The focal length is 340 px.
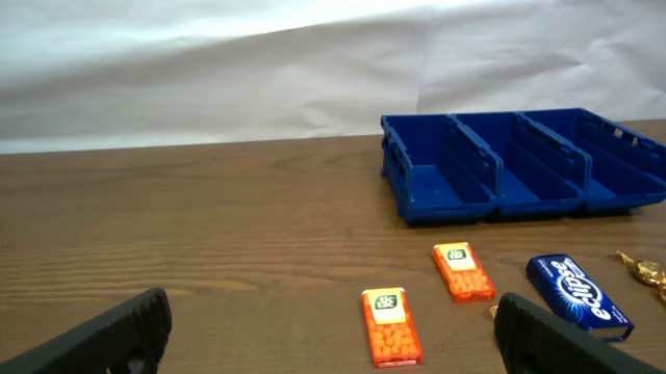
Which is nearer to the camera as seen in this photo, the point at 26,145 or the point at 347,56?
the point at 347,56

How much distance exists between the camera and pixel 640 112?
0.643 meters

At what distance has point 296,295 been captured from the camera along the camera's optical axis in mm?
313

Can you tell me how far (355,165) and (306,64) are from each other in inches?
7.25

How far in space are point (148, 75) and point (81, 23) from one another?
11.0cm

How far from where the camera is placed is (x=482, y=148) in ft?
1.245

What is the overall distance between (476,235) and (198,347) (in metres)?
0.303

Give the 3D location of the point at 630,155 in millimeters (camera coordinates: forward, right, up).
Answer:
(405, 369, 40)

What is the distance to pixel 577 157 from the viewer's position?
36.8 cm

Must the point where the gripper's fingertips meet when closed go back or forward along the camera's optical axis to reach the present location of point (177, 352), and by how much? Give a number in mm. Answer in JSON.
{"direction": "forward", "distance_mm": 169}

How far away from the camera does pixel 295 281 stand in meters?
0.328

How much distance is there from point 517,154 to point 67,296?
557 mm

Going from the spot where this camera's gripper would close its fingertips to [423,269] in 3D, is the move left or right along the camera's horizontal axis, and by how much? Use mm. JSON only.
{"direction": "right", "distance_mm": 97}

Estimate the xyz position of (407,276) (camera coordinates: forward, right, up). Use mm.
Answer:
(330, 80, -87)

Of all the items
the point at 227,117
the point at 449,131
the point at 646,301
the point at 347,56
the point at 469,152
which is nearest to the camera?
the point at 646,301

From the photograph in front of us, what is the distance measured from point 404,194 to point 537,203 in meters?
0.147

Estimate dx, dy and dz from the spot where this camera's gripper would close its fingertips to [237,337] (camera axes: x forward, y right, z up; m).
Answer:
(0.181, -0.073, -0.088)

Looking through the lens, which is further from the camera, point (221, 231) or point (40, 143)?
point (40, 143)

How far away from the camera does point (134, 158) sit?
0.567 m

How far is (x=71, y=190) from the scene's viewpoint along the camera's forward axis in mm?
481

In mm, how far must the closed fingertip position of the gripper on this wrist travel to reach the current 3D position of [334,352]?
192

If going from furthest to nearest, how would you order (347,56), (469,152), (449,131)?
(347,56)
(449,131)
(469,152)

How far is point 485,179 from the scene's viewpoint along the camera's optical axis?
375 millimetres

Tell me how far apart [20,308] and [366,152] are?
1.536 feet

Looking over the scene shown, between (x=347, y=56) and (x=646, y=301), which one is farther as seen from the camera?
(x=347, y=56)

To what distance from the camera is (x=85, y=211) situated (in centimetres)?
43.6

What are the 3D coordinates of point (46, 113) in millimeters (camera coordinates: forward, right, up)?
(565, -473, 126)
